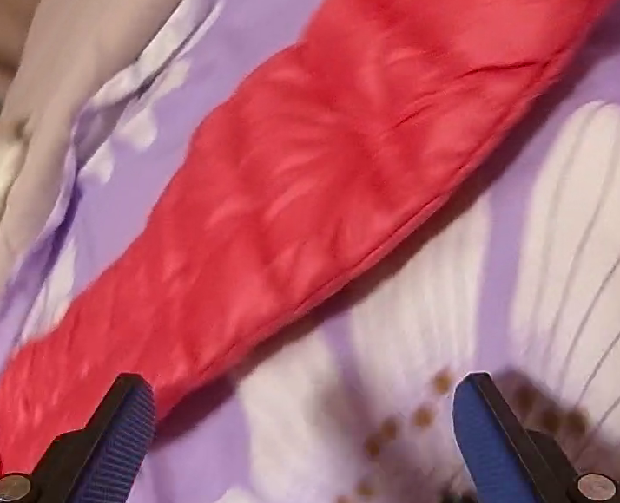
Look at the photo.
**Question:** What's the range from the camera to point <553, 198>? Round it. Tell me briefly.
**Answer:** Along the camera's viewing axis, point <553, 198> is 0.13 m out.

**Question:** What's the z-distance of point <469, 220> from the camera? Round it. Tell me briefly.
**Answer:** Point <469, 220> is at a depth of 0.15 m.

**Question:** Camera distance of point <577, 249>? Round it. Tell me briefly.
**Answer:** In camera coordinates, point <577, 249> has a depth of 0.12 m.

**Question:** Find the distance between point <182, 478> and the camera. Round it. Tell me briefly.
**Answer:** The camera depth at point <182, 478> is 0.20 m.

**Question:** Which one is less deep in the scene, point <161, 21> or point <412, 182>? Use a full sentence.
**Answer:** Of point <161, 21> and point <412, 182>, the shallower in depth is point <412, 182>.

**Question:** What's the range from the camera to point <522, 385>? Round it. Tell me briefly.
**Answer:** The camera is separated from point <522, 385> by 0.12 m.

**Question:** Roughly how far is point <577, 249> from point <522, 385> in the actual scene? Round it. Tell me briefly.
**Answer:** From point <577, 249> to point <522, 385> it is 0.04 m.

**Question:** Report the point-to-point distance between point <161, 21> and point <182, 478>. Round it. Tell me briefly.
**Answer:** The estimated distance from point <182, 478> to point <161, 21> is 0.42 m.

